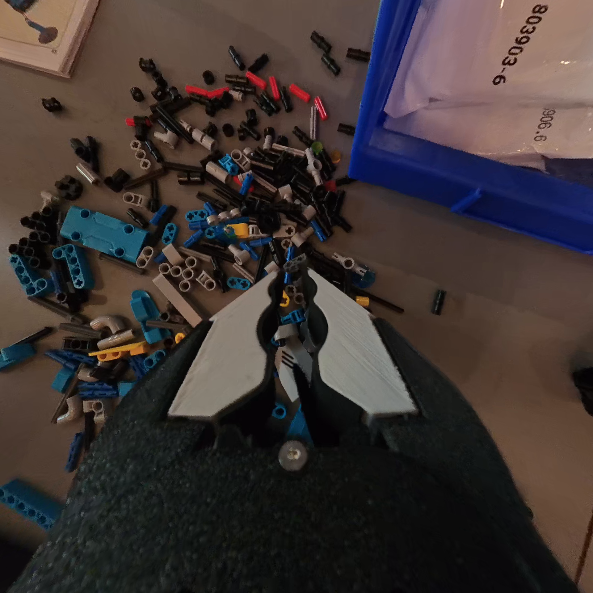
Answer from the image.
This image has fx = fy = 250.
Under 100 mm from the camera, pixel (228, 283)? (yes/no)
No
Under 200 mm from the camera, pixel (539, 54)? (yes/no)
Yes
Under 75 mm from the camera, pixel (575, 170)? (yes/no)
No
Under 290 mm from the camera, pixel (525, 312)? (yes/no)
Yes
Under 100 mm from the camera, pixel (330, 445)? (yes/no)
No
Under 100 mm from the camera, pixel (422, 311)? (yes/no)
No
